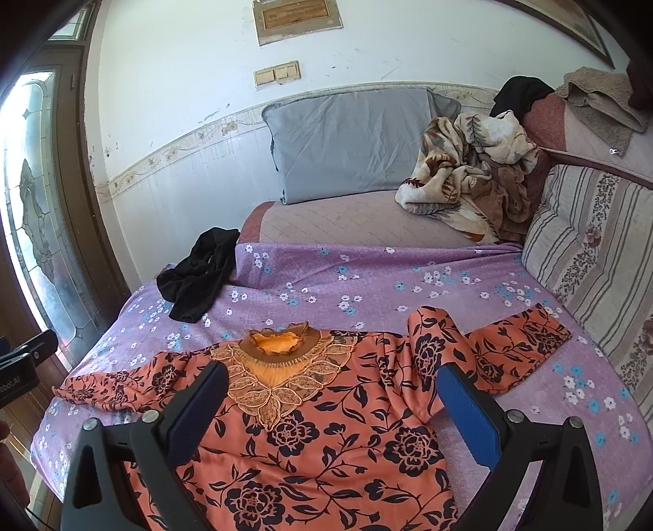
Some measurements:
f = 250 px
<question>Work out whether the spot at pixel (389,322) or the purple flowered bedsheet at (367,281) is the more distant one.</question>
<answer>The purple flowered bedsheet at (367,281).</answer>
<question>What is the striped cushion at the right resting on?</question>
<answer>The purple flowered sheet</answer>
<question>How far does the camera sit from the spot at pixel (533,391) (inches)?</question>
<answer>10.2 inches.</answer>
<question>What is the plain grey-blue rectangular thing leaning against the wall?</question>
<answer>It is a pillow.</answer>
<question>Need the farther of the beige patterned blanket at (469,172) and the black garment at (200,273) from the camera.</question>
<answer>The black garment.</answer>
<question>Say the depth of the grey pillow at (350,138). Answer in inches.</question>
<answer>26.4 inches.</answer>
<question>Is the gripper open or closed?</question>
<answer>It is open</answer>
